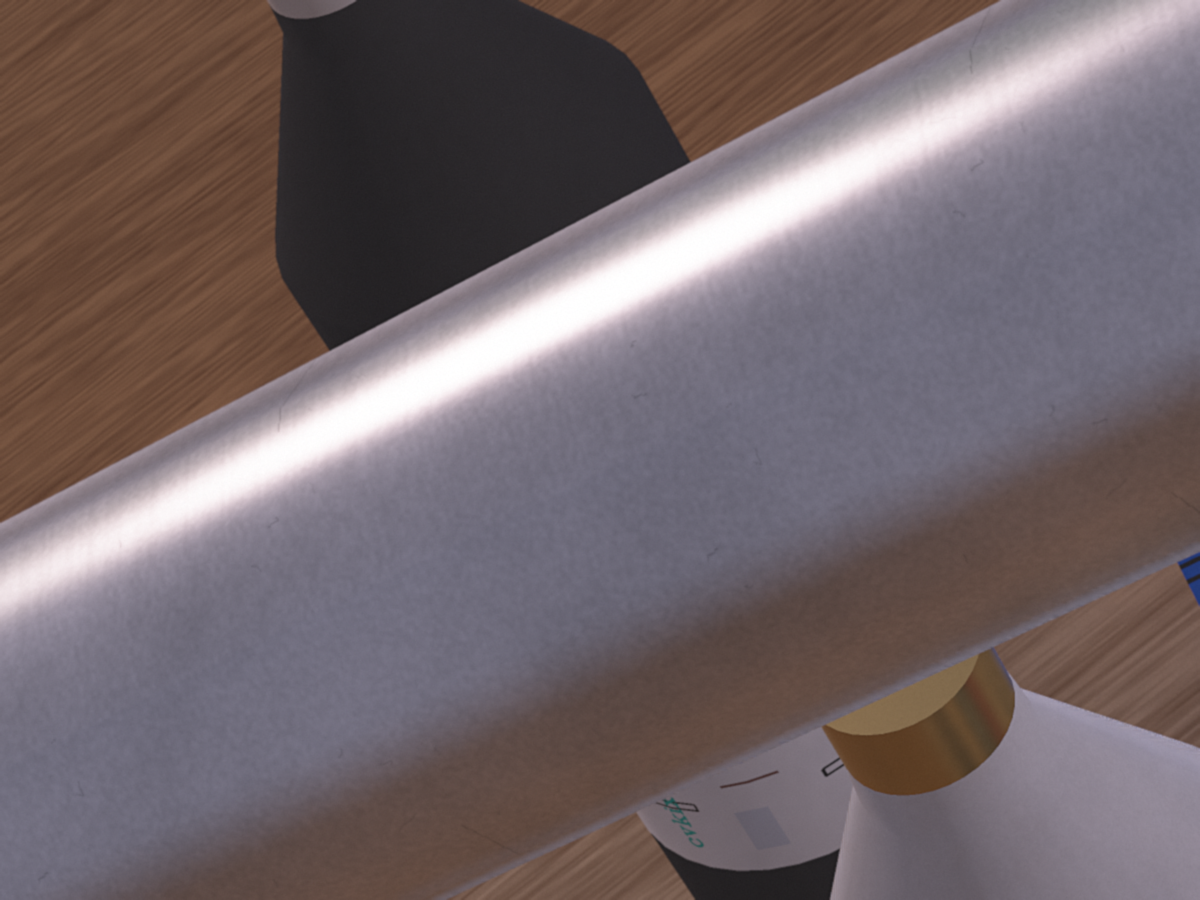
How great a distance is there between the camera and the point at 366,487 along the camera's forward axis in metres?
0.513

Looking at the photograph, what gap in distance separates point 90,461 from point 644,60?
36.4 cm

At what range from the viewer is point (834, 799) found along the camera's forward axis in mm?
1057

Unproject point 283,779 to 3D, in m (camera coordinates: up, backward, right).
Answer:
(-0.037, -0.519, -0.036)

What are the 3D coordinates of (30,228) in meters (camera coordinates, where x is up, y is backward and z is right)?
(0.125, -2.575, -0.320)

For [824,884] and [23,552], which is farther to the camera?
[824,884]

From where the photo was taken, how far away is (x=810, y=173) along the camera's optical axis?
0.498m

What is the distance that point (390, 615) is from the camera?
20.09 inches

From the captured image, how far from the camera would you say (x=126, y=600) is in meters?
0.526

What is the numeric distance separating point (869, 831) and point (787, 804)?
319mm

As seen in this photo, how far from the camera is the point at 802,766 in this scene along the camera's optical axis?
104.8 centimetres

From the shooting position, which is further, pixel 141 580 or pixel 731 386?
pixel 141 580

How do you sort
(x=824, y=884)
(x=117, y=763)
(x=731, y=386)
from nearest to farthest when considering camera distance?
(x=731, y=386) < (x=117, y=763) < (x=824, y=884)

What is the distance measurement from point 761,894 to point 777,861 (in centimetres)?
1.5

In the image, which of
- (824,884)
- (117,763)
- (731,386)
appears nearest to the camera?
(731,386)

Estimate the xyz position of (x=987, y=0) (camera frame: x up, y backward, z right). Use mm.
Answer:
(232, -2365, 200)

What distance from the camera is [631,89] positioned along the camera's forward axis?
0.963 m

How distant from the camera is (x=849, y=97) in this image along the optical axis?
506 mm

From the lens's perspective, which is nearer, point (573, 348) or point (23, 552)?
point (573, 348)

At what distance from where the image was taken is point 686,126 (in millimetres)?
2398

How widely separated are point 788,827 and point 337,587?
0.558 metres

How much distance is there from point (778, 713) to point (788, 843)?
55.5cm

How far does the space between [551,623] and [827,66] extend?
1895mm
